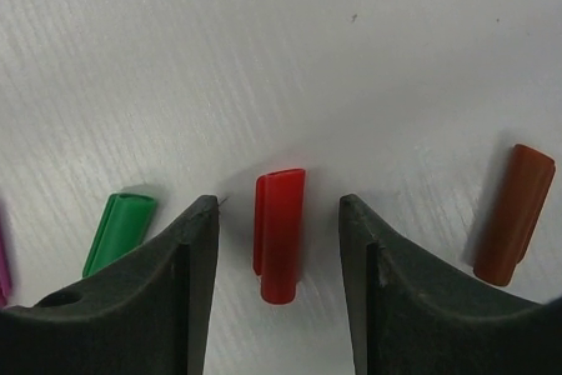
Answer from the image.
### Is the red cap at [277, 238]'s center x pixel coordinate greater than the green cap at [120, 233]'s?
yes

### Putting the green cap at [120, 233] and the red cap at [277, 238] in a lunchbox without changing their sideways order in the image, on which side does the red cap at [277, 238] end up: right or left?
right

